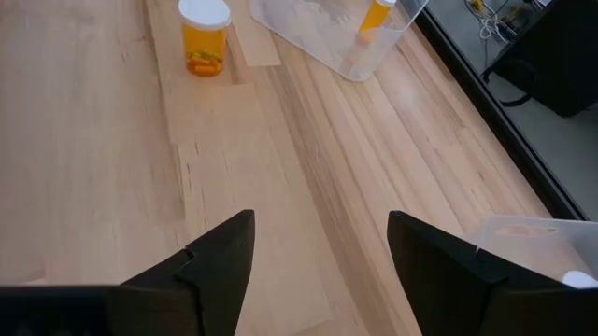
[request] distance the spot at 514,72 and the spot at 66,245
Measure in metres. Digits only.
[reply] 2.355
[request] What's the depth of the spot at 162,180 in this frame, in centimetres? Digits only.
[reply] 25.1
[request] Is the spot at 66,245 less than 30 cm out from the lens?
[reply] yes
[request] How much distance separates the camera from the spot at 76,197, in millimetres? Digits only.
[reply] 228
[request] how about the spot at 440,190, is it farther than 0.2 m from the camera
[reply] yes
